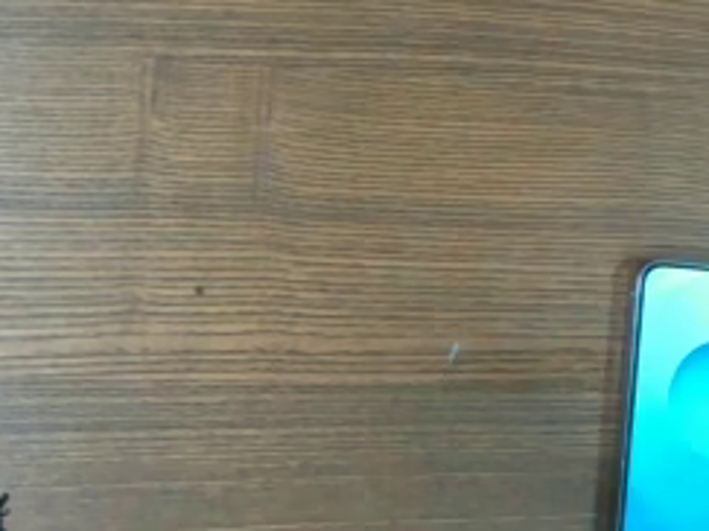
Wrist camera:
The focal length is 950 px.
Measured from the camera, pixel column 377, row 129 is 315 millimetres away.
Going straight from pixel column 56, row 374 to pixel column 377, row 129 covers 126 millimetres.
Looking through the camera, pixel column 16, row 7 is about 298 millimetres away.
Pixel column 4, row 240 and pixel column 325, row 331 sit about 102 millimetres from each other.
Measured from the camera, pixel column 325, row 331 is 316 millimetres away.
